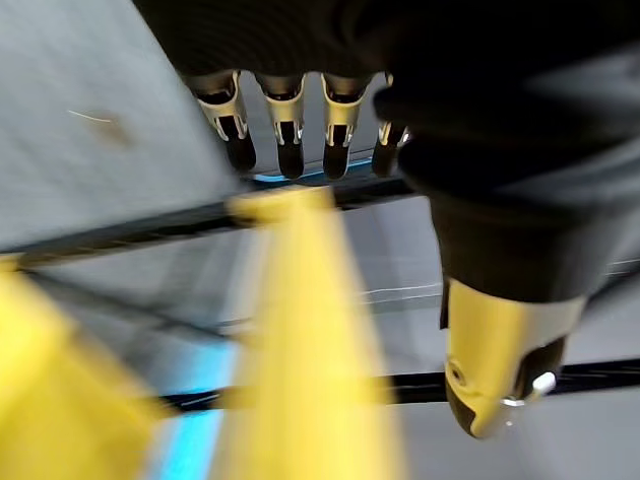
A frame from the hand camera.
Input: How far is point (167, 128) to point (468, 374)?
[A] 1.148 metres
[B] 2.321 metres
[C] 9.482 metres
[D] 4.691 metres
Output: [A]
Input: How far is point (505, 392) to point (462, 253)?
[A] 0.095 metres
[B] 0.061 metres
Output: [A]
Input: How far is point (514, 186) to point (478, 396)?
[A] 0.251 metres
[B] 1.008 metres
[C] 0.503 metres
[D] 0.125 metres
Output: [D]
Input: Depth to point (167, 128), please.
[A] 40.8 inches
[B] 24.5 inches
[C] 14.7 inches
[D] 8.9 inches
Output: [A]
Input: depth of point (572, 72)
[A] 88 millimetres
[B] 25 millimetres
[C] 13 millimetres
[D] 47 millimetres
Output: [D]
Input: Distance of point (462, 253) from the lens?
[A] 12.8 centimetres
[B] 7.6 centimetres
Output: [B]
